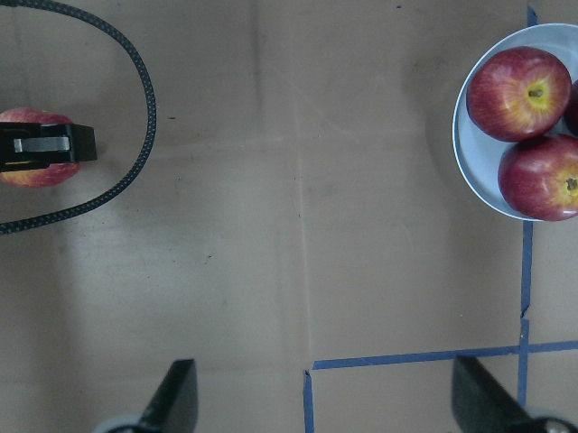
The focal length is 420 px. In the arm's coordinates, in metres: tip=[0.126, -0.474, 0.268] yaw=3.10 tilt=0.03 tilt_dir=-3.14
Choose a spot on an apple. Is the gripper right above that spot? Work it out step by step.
Apple: pixel (518, 94)
Where the gripper would land: (298, 247)
Gap right in the picture ≈ 0.180 m
Gap up in the picture ≈ 0.134 m
Picture right, in the arm's axes = (cos(yaw), sin(yaw)) = (cos(3.10), sin(3.10)) = (-0.999, 0.042)
Picture up, in the arm's axes = (-sin(yaw), cos(yaw)) = (-0.042, -0.999)
Move = gap right · picture right + gap up · picture up = 0.180 · (-0.999, 0.042) + 0.134 · (-0.042, -0.999) = (-0.185, -0.126) m
Target = tip + move = (0.126, -0.474) + (-0.185, -0.126) = (-0.059, -0.600) m
Length of the move = √((-0.185)² + (-0.126)²) = 0.224 m
Lined up (within 0.02 m)? 0.224 ≥ 0.02, so no
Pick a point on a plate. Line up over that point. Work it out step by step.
Plate: pixel (479, 152)
Where the gripper would land: (298, 247)
Gap right in the picture ≈ 0.178 m
Gap up in the picture ≈ 0.090 m
Picture right, in the arm's axes = (cos(yaw), sin(yaw)) = (cos(3.10), sin(3.10)) = (-0.999, 0.042)
Picture up, in the arm's axes = (-sin(yaw), cos(yaw)) = (-0.042, -0.999)
Move = gap right · picture right + gap up · picture up = 0.178 · (-0.999, 0.042) + 0.090 · (-0.042, -0.999) = (-0.182, -0.082) m
Target = tip + move = (0.126, -0.474) + (-0.182, -0.082) = (-0.056, -0.556) m
Length of the move = √((-0.182)² + (-0.082)²) = 0.200 m
Lined up to begin with (within 0.02 m)? 0.200 ≥ 0.02, so no
